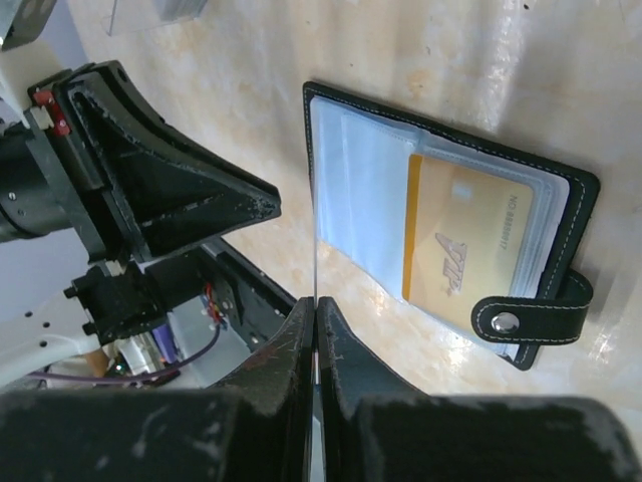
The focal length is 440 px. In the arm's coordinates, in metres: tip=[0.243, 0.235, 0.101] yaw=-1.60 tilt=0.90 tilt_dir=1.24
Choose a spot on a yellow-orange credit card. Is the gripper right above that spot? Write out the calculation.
Yellow-orange credit card: pixel (470, 251)
Where the gripper would land: (454, 226)
Gap right in the image ≈ 0.010 m
Gap up in the image ≈ -0.008 m
Image right, in the arm's axes = (cos(yaw), sin(yaw)) = (cos(-1.60), sin(-1.60)) = (-0.029, -1.000)
Image up, in the arm's axes = (-sin(yaw), cos(yaw)) = (1.000, -0.029)
Move = gap right · image right + gap up · image up = 0.010 · (-0.029, -1.000) + (-0.008) · (1.000, -0.029) = (-0.008, -0.010) m
New position = tip + move = (0.243, 0.235) + (-0.008, -0.010) = (0.235, 0.225) m
Length of the move = √((-0.008)² + (-0.010)²) = 0.013 m
Lined up (within 0.02 m)? 0.013 < 0.02, so yes
